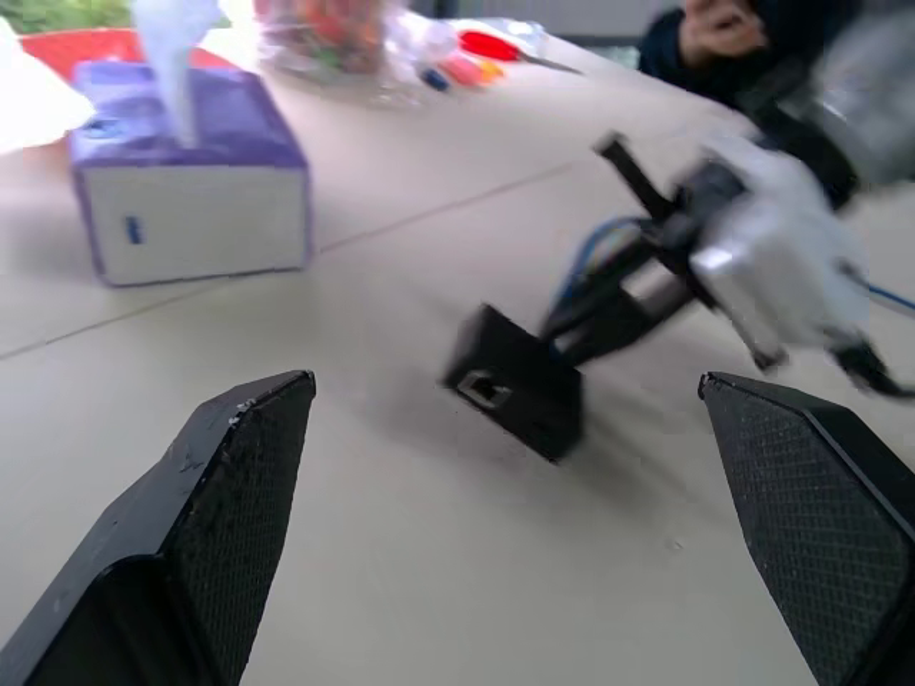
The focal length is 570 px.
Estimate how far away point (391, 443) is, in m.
0.219
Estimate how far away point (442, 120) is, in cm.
50.1
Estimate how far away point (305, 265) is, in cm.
30.0
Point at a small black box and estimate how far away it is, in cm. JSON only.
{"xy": [506, 372], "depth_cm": 22.0}
